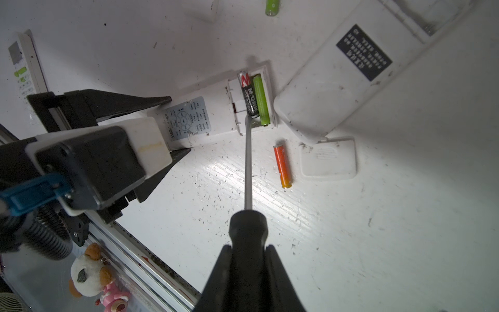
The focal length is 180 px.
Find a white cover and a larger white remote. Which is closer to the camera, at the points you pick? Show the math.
White cover: at (328, 159), depth: about 16.2 cm
Larger white remote: at (346, 75), depth: about 13.4 cm
Comparison: 13.4 < 16.2
Closer to the camera: larger white remote
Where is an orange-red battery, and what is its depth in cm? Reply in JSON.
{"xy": [282, 166], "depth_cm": 17.5}
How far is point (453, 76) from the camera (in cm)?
12.6
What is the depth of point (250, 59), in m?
0.174
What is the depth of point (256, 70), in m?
0.164
